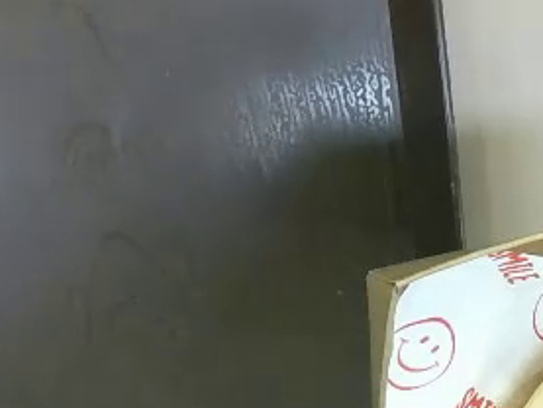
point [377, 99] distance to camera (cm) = 29.7
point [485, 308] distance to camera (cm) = 13.8
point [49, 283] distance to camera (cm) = 32.5
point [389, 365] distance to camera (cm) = 12.7
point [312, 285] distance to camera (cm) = 31.4
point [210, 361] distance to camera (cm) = 32.5
